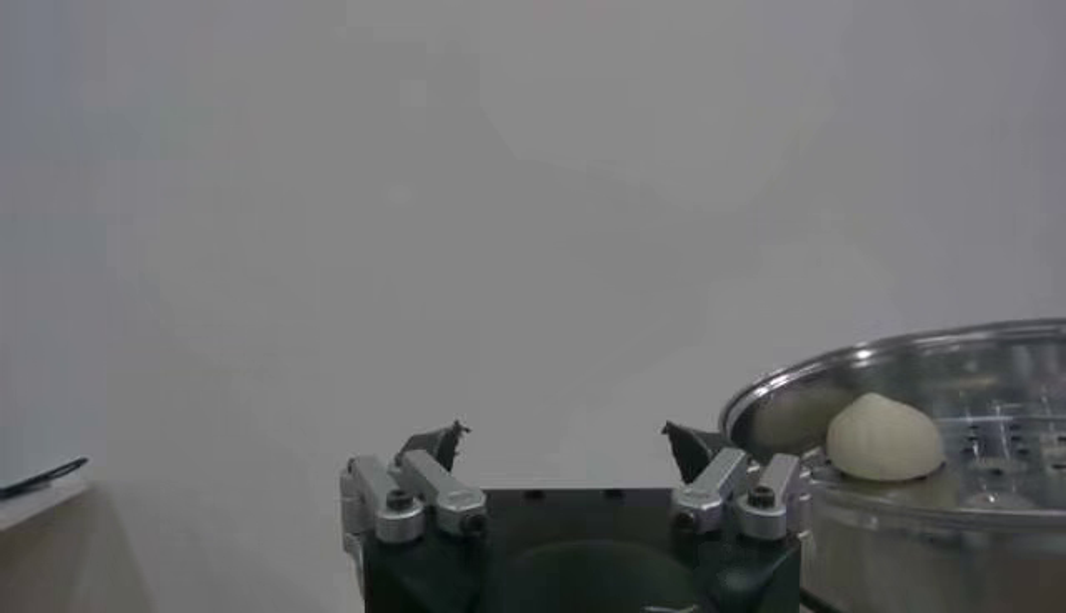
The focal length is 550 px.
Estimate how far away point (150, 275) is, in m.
0.621
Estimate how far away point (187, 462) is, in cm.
65.9
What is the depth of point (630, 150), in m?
0.603
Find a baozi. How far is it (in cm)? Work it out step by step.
Pixel: (885, 435)
Opposite edges: (886, 397), (886, 482)
Apparent size = 482 − 397 = 85 px
Physical size ≈ 6.1 cm
Distance = focal length × physical size / apparent size = 550 × 6.1 / 85 = 39.5 cm
